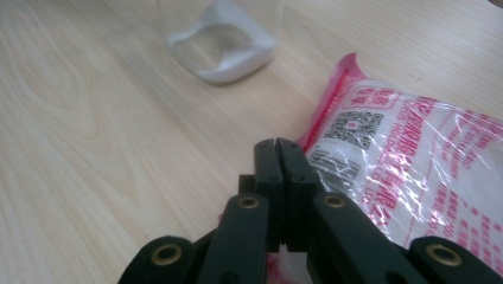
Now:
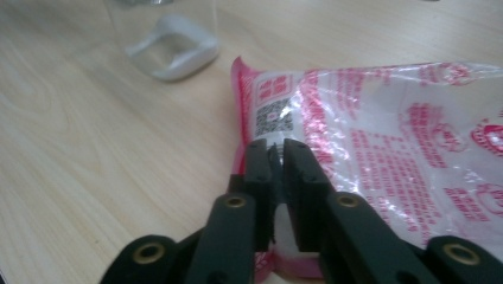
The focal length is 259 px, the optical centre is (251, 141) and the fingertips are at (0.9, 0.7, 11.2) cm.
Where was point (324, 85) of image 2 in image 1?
[435, 121]
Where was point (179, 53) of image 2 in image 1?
[230, 51]
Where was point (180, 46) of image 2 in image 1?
[232, 42]
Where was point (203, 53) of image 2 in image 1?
[260, 55]
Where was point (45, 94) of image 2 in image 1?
[73, 85]
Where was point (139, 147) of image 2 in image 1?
[177, 164]
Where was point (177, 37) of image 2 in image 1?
[228, 29]
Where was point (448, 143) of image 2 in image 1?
out of view
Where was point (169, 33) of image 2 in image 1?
[219, 23]
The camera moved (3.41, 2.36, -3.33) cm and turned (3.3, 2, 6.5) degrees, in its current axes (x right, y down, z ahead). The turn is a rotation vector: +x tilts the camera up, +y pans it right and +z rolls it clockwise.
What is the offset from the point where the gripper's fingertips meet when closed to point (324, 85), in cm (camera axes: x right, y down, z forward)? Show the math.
Same point in image 1: (435, 121)
Lens distortion: small
Corrected for the turn = (435, 121) rotated by (-3.3, -2, -6.5) degrees = (418, 117)
Disparity in x = 418 - 324 = 94 px
Pixels from centre = 418 - 251 = 167 px
Depth = (focal length * move right - pixels from centre * move ahead) / disparity = (259 * 3.41 - 167 * (-3.33)) / 94 = (883.19 - (-556.11)) / 94 = 1439.3 / 94 = 15.3 cm
Right of the camera = (x - centre x) * depth / focal length = (324 - 251) * 15.3 / 259 = 4.3 cm
Down from the camera = (y - centre y) * depth / focal length = (85 - 141) * 15.3 / 259 = -3.3 cm
From the fingertips = (right, down, depth) - fingertips = (4.3, -3.3, 15.3) - (0.9, 0.7, 11.2) = (3.4, -4.0, 4.1) cm
Would closing now pinch that exact spot? no
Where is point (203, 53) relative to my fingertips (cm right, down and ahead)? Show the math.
Same point in image 1: (260, 55)
Lens distortion: small
Corrected for the turn = (260, 55) rotated by (-3.3, -2, -6.5) degrees = (242, 71)
Disparity in x = 242 - 203 = 39 px
Pixels from centre = 242 - 251 = -9 px
Depth = (focal length * move right - pixels from centre * move ahead) / disparity = (259 * 3.41 - (-9) * (-3.33)) / 39 = (883.19 - 29.97) / 39 = 853.22 / 39 = 21.9 cm
Right of the camera = (x - centre x) * depth / focal length = (203 - 251) * 21.9 / 259 = -4.1 cm
Down from the camera = (y - centre y) * depth / focal length = (53 - 141) * 21.9 / 259 = -7.4 cm
From the fingertips = (right, down, depth) - fingertips = (-4.1, -7.4, 21.9) - (0.9, 0.7, 11.2) = (-5.0, -8.1, 10.7) cm
Would closing now pinch that exact spot? no
